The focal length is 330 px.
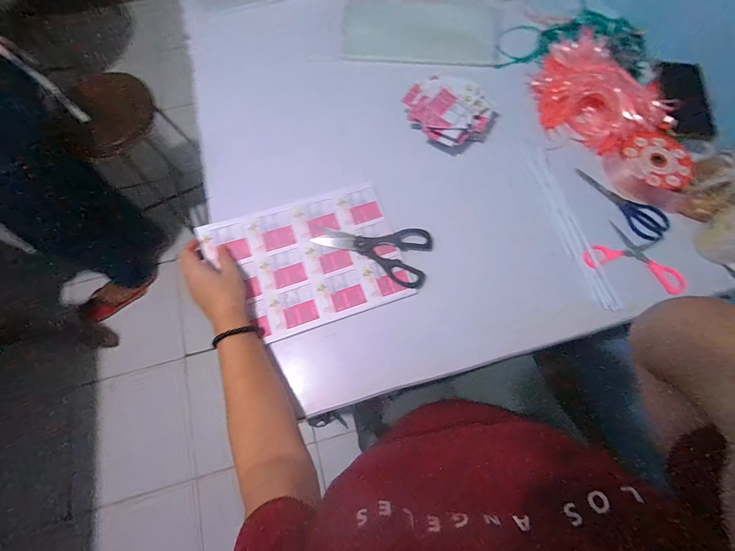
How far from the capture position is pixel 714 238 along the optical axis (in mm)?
506

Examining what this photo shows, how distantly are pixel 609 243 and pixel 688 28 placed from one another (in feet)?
1.336

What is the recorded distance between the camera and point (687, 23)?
22.69 inches

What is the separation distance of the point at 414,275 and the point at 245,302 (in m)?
0.258

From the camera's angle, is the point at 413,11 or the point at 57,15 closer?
the point at 413,11

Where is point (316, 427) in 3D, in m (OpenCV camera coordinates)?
(-0.174, 0.519, 1.139)

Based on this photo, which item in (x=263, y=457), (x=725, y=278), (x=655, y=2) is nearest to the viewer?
(x=263, y=457)

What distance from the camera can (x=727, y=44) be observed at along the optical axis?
518mm

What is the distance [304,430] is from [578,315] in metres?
0.931

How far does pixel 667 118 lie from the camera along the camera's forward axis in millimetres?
561

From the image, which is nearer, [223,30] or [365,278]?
[365,278]

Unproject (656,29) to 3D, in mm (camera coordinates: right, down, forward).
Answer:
(560, -477, 647)

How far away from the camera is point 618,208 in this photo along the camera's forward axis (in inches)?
22.42

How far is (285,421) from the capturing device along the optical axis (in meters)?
0.412

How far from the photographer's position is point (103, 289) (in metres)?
1.343

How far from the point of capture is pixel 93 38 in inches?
61.06

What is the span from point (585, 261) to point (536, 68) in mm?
418

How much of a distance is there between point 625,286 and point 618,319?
53mm

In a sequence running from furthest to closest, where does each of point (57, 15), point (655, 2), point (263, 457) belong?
point (57, 15) → point (655, 2) → point (263, 457)

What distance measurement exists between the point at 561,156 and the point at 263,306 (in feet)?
1.882

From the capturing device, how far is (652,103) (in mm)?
560

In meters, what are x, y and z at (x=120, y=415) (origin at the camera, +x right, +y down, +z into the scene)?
(-0.898, 0.509, 1.212)

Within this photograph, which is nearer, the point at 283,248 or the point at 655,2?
the point at 283,248
